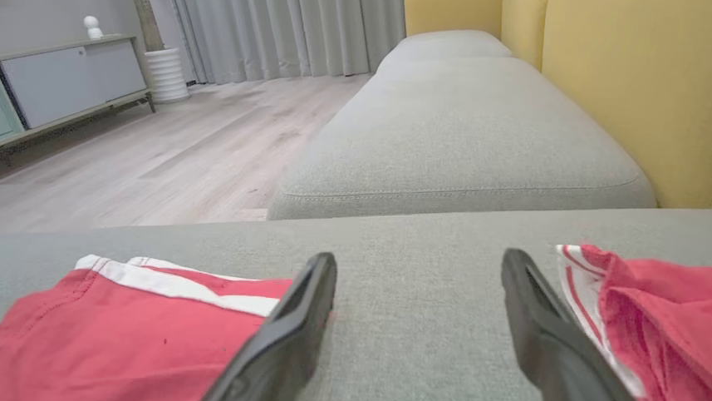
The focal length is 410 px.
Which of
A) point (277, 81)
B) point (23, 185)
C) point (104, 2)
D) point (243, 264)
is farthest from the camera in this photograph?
point (277, 81)

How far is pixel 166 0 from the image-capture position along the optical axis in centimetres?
358.8

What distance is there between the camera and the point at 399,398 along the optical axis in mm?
202

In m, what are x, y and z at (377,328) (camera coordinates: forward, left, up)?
(0.249, -0.013, -0.079)

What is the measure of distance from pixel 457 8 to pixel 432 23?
0.169 meters

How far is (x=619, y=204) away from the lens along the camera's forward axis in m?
0.508

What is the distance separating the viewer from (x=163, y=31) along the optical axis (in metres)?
3.502

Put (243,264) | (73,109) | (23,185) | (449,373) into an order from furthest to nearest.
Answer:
1. (73,109)
2. (23,185)
3. (243,264)
4. (449,373)

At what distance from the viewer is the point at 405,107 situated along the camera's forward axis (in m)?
0.821

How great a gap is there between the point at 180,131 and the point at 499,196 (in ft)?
7.287

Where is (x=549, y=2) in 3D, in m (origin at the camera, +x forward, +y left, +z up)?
(1.297, -0.625, 0.642)

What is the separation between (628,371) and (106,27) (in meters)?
3.531

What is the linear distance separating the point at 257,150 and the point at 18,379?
1.788 meters

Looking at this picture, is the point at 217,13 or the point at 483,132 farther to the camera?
the point at 217,13

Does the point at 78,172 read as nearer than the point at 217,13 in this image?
Yes

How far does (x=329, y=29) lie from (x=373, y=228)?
3.396 m

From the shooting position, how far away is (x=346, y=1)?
3348 millimetres

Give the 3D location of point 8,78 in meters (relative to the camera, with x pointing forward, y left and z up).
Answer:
(2.052, 1.554, 0.543)

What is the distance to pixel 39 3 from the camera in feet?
8.413

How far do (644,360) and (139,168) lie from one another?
2.036 metres

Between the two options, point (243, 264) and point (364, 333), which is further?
point (243, 264)

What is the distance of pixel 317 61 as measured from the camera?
3.597 metres

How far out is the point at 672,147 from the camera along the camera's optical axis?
0.503 meters
